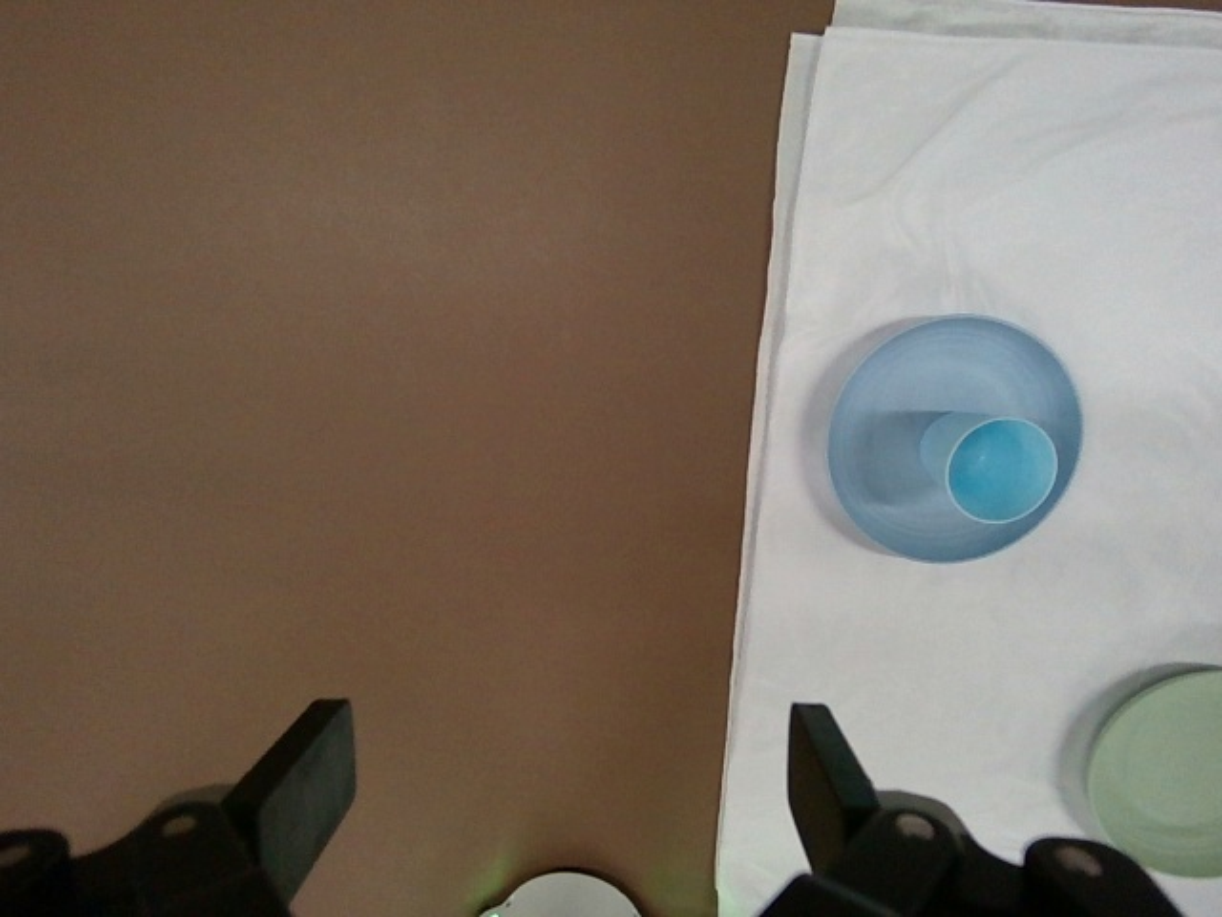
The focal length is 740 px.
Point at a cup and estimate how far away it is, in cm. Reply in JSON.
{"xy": [999, 469], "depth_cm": 56.8}
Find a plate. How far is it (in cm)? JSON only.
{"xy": [888, 430], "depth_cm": 59.8}
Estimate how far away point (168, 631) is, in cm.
68.1
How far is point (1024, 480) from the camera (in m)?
0.552
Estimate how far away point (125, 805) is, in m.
0.725
